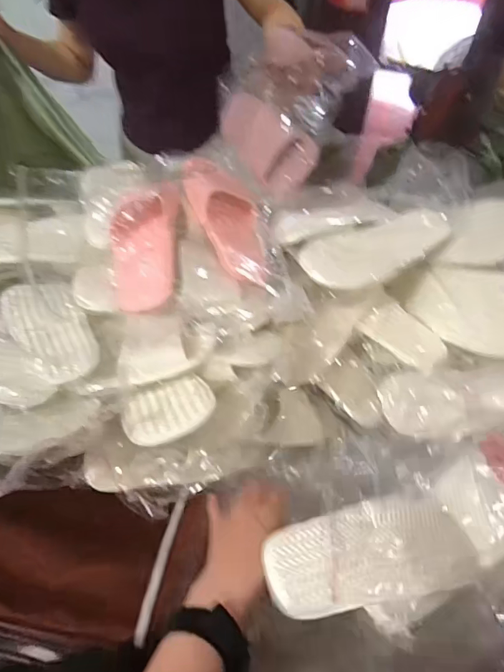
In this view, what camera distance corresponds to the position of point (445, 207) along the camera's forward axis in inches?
29.57

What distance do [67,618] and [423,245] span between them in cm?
66.0

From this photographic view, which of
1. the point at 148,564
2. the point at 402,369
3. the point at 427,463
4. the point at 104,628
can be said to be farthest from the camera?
the point at 402,369

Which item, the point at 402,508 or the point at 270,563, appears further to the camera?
the point at 402,508

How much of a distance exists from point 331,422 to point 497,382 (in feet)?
0.75

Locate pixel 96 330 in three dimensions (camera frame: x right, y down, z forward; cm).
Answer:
(-19.5, -0.7, 56.8)

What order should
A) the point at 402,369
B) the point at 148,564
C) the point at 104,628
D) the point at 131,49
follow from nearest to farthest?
the point at 104,628, the point at 148,564, the point at 402,369, the point at 131,49

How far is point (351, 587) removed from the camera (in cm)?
39.9

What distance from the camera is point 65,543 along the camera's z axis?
1.693 ft

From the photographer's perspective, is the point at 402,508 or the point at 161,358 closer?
the point at 402,508

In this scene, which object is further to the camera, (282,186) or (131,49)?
(131,49)

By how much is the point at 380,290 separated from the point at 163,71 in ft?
2.22

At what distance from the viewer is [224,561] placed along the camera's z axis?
40.9 cm

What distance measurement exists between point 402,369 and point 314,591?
0.35 metres

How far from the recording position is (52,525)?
20.85 inches

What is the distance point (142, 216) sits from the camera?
2.026ft

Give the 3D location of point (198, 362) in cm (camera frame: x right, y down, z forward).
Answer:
(-6.6, 3.2, 54.7)

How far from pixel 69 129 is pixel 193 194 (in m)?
0.40

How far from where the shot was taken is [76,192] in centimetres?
67.4

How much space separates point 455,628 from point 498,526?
0.12 m

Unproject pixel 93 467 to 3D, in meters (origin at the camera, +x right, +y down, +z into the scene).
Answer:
(-0.195, 0.162, 0.556)

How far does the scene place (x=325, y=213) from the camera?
708 millimetres

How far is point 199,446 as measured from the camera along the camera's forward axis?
578mm
